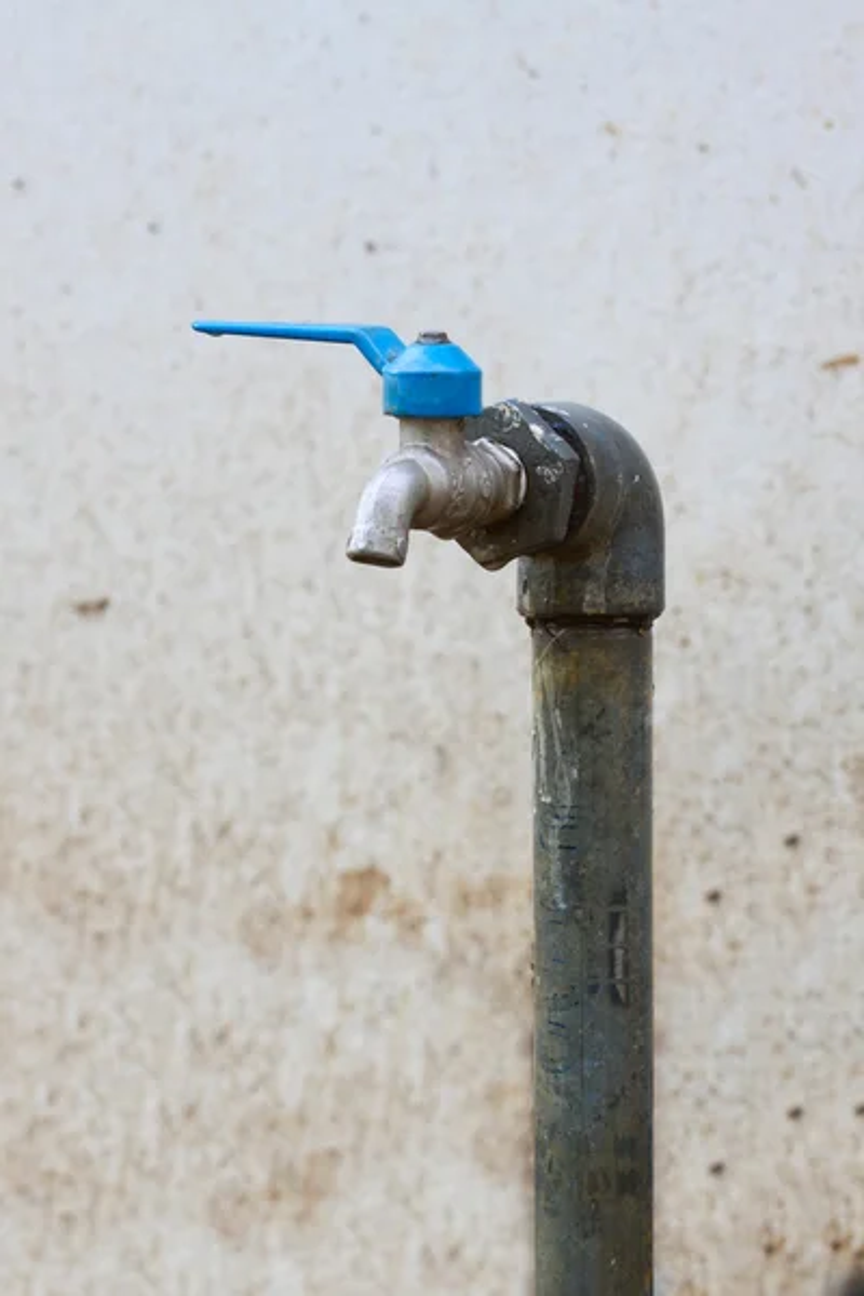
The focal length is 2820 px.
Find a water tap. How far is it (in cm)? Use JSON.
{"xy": [448, 450], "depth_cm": 77.9}
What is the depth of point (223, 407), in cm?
106.1
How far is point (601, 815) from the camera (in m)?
0.82
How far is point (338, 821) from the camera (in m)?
1.07
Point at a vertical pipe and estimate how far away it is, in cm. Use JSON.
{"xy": [592, 960], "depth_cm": 83.0}
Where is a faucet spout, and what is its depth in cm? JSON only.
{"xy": [435, 491], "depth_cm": 76.2}
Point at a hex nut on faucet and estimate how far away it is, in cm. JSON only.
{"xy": [538, 484], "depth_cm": 79.8}
